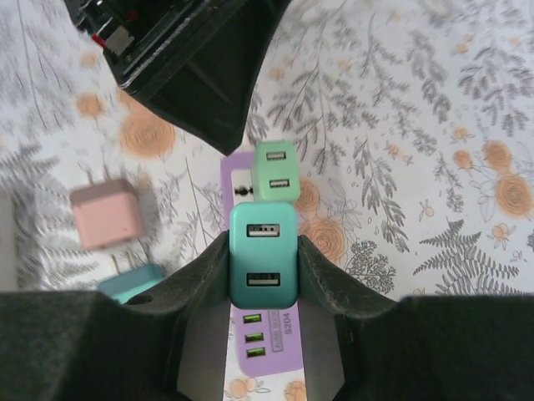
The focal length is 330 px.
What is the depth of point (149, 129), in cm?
28.1
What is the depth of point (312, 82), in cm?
31.2
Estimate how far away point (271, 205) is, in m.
0.12
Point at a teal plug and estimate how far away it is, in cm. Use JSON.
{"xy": [262, 225], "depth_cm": 12.3}
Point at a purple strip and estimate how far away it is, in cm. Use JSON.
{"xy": [265, 347], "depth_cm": 22.0}
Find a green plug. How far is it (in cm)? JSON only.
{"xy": [275, 171], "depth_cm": 20.4}
